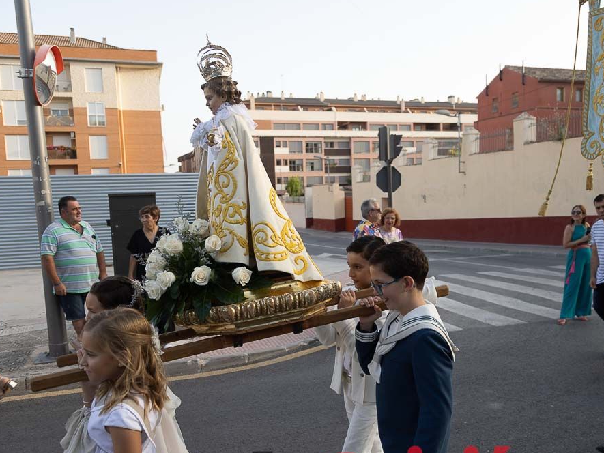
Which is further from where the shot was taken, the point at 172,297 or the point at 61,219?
the point at 61,219

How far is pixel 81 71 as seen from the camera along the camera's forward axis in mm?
42634

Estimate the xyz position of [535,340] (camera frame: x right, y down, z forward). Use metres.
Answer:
(2.97, 1.46, 6.47)

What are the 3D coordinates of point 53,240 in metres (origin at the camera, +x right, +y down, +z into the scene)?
(-2.61, 0.15, 5.62)

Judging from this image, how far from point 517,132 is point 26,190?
17732 millimetres

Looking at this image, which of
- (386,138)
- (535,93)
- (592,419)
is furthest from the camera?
(535,93)

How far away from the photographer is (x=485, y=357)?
19.3 ft

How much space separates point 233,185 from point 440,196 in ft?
78.4

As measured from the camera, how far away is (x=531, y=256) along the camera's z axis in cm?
1688

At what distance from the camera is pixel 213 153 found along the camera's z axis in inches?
108

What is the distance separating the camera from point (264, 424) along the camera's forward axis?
14.1 ft

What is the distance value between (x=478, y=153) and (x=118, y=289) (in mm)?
22321

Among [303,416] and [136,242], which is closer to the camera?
[303,416]

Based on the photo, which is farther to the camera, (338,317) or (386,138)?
(386,138)

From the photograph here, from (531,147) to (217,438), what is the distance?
18858 mm

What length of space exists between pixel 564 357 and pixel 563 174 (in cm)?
1447

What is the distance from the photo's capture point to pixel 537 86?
38.8 meters

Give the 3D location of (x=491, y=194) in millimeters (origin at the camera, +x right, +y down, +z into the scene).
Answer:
(8096, -1380, 21936)

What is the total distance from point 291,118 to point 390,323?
71.2 m

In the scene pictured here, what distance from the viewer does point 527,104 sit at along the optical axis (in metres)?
40.1

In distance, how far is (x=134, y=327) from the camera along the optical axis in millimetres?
1919

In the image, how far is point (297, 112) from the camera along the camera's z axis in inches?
2854

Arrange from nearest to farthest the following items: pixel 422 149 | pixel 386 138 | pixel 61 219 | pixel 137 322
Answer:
pixel 137 322 < pixel 61 219 < pixel 386 138 < pixel 422 149
